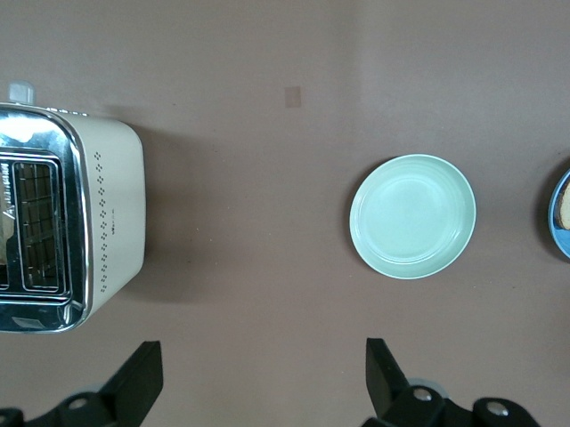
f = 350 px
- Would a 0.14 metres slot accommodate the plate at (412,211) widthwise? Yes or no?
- No.
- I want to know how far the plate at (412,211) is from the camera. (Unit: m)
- About 0.55 metres.
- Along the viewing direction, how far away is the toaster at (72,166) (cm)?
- About 35 centimetres.
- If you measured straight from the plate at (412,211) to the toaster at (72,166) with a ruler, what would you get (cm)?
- About 46 centimetres.
